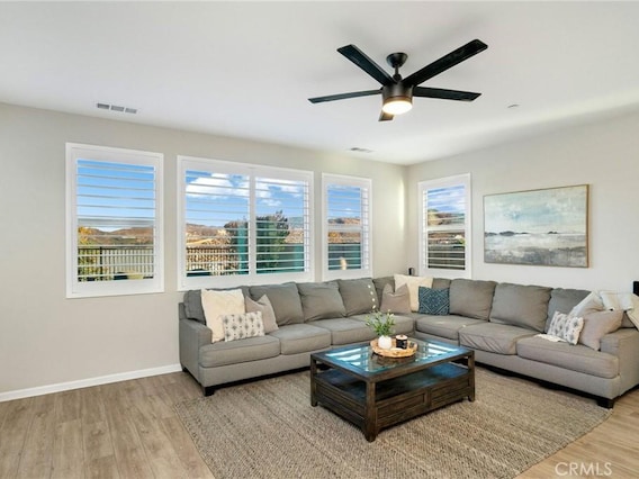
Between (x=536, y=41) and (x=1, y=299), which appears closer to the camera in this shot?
(x=536, y=41)

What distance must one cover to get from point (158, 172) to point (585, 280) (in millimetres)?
4953

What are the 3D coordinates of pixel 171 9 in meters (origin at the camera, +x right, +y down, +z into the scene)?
(-0.84, -1.30, 2.19)

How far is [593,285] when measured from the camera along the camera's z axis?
14.3ft

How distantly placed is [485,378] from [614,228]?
82.9 inches

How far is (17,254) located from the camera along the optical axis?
3.65 metres

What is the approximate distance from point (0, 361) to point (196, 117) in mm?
2965

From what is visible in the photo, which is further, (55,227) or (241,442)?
(55,227)

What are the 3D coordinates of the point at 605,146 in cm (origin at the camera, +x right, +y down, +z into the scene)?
(309, -100, 425)

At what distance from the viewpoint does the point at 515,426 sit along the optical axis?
119 inches

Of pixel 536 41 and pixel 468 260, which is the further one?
pixel 468 260

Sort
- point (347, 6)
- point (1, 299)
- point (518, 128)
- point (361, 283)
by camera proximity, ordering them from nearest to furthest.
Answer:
point (347, 6) < point (1, 299) < point (518, 128) < point (361, 283)

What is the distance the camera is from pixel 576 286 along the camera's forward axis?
14.7ft

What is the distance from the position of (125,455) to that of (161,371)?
1.73m

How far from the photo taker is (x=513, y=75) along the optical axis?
10.2ft

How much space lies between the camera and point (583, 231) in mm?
4403

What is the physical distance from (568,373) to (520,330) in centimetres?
80

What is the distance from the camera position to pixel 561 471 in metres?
2.45

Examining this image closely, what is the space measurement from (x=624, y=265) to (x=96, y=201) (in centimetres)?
554

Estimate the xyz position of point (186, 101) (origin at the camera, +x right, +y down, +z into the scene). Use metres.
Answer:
(-1.24, -1.28, 3.62)

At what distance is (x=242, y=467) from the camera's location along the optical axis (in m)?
2.50

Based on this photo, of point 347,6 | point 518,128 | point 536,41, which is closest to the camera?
point 347,6

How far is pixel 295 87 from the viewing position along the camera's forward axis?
3.29 metres
